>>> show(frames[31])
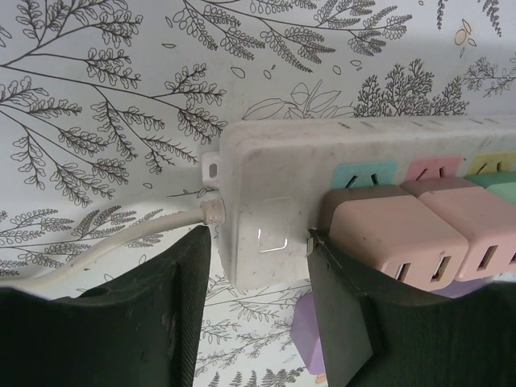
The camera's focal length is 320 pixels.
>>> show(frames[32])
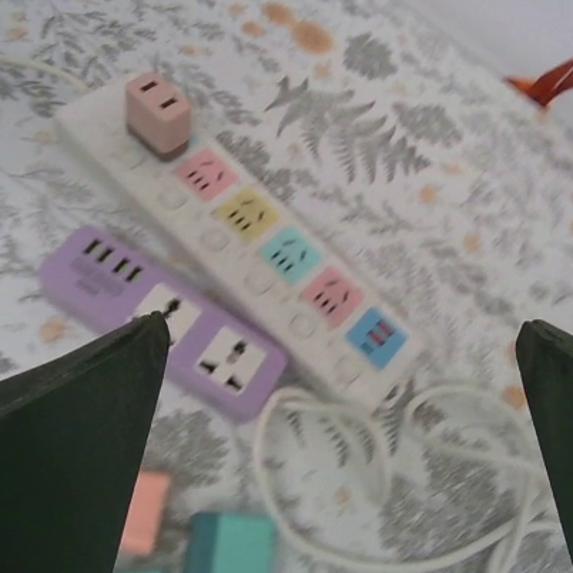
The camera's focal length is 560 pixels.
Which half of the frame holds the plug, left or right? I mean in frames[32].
left
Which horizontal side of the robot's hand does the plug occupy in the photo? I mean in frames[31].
right
